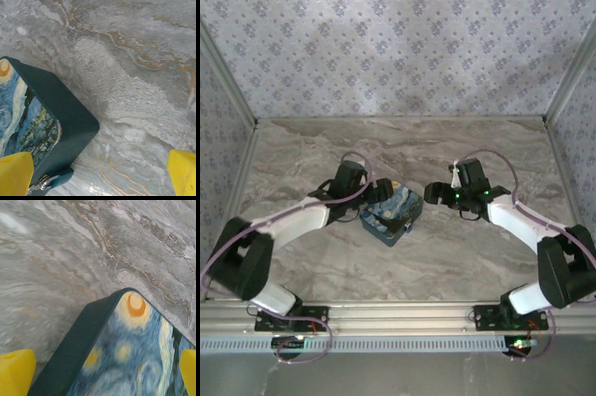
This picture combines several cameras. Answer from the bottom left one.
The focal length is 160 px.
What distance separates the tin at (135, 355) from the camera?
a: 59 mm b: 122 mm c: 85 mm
b
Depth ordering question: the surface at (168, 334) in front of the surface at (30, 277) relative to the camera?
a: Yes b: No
a
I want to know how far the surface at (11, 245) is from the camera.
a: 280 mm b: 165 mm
b
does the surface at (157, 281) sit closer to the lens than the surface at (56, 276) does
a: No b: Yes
a
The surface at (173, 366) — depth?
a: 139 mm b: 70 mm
a
